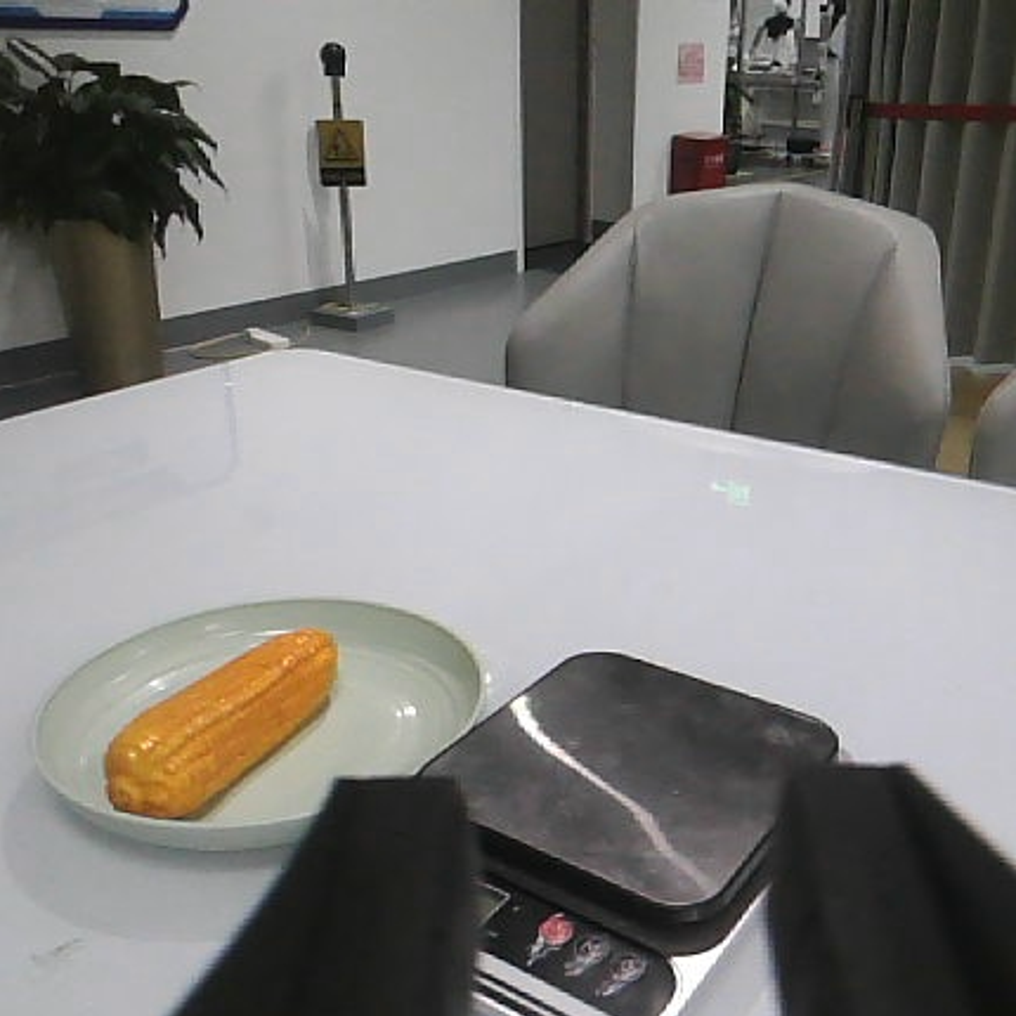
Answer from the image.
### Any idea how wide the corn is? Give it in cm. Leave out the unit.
4.3

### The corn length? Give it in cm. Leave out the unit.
12.7

